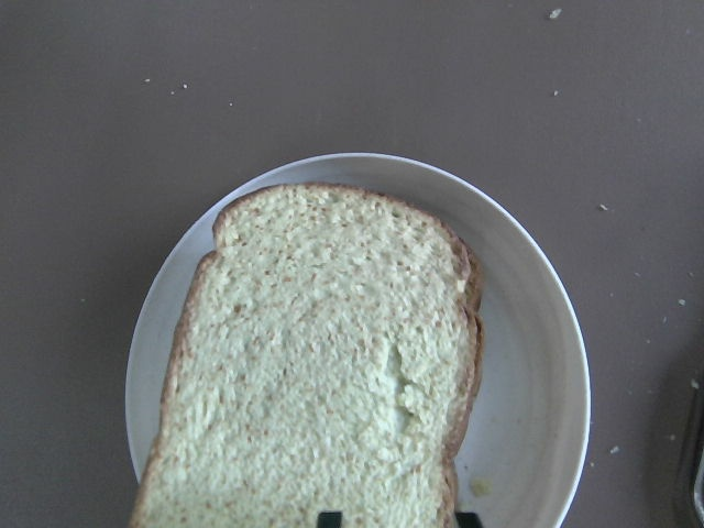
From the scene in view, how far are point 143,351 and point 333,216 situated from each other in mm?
116

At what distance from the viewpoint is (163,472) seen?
203 millimetres

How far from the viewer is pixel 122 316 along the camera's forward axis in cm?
28.2

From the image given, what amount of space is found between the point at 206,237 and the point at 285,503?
0.13 m

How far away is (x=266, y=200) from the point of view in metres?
0.22

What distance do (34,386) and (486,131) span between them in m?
0.28

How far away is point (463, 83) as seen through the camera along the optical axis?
0.829 feet

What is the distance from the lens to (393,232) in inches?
8.46

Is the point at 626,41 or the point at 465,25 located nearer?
the point at 626,41

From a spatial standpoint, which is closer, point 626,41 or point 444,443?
point 444,443

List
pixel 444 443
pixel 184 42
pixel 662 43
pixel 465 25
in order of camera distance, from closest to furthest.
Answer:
pixel 444 443 < pixel 662 43 < pixel 465 25 < pixel 184 42

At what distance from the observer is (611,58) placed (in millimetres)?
235

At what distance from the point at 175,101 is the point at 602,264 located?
0.811ft

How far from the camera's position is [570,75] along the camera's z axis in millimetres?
238

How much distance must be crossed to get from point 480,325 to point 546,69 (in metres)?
0.13

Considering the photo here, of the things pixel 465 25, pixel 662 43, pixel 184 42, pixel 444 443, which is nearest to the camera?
pixel 444 443

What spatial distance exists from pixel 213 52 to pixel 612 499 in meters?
0.30

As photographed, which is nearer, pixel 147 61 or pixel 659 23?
pixel 659 23

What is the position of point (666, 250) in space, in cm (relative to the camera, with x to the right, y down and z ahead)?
(13.1, -0.5, 21.2)

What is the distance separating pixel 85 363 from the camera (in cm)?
28.2

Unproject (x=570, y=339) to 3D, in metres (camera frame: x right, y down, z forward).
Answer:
(0.083, 0.029, 0.194)

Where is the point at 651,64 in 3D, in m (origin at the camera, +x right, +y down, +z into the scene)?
(0.135, -0.090, 0.229)

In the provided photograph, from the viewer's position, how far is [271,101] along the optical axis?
0.927ft
